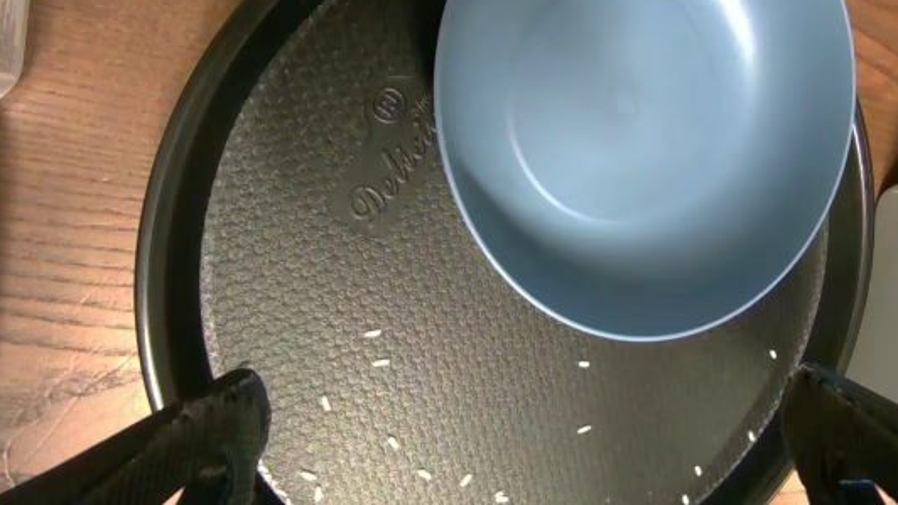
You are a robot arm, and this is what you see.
[INFO] the round black tray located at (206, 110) distance from lens: 7 inches
[INFO] the light-blue cup distance from fingertips: 8 inches
[INFO] the round black tray lateral side vs the fingertips: left
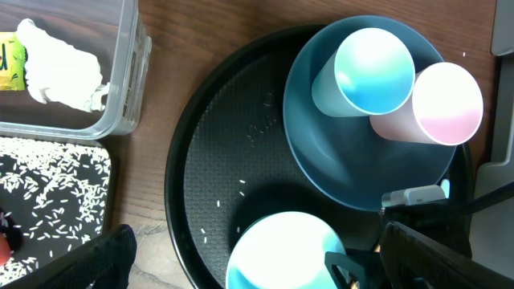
[INFO] the white tissue distance from lens: 9 inches
[INFO] the round black tray located at (230, 157) distance from fingertips: 8 inches
[INFO] the light-blue cup located at (363, 84) lateral side vs the fingertips: right
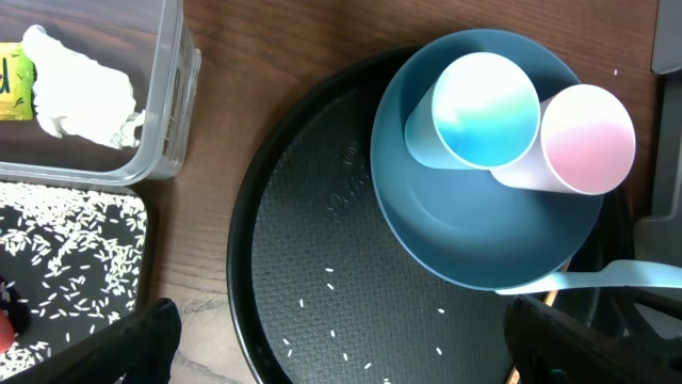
[INFO] the round black tray located at (309, 228) distance from lens: 11 inches
[INFO] the pink cup located at (577, 161) distance from fingertips: 9 inches
[INFO] the white tissue lateral side vs the fingertips: left
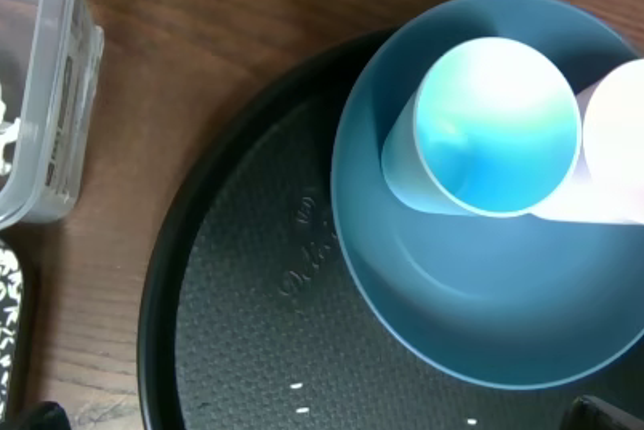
[INFO] the light-blue cup located at (483, 143) distance from lens: 11 inches
[INFO] the round black tray located at (258, 323) distance from fingertips: 7 inches
[INFO] the light-blue cup located at (483, 143) lateral side vs the fingertips: right
